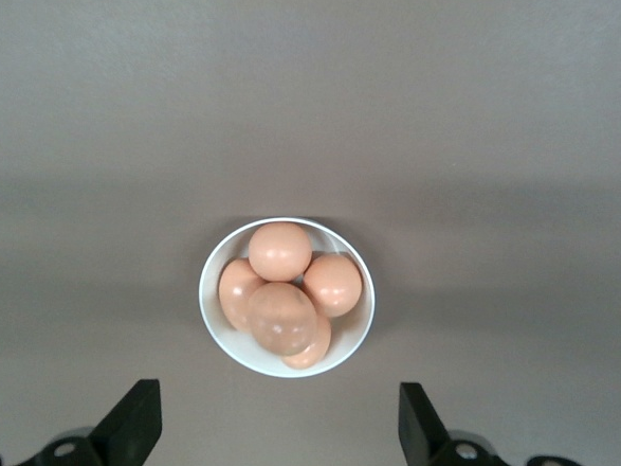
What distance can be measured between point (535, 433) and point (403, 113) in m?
0.299

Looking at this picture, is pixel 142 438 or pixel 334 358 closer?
pixel 142 438

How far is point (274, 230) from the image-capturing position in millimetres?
265

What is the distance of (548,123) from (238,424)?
0.346 metres

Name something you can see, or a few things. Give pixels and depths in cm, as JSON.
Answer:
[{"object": "egg", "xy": [280, 251], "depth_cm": 26.1}]

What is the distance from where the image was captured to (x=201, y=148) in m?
0.293

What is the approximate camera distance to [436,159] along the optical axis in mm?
287

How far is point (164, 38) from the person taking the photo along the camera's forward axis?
0.272 meters

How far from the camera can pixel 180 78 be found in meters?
0.279

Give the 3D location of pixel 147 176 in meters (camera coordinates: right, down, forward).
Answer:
(-0.120, -0.041, 0.301)

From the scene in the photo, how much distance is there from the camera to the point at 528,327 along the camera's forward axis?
0.322 metres

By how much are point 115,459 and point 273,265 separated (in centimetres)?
15.8

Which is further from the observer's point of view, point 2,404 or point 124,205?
point 2,404

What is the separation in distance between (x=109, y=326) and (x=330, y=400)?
0.651 ft

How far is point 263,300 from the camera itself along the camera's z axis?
0.251m

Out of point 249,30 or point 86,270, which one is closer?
point 249,30

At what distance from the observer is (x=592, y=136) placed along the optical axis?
0.909ft

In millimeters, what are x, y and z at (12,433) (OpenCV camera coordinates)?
(-283, 190, 381)
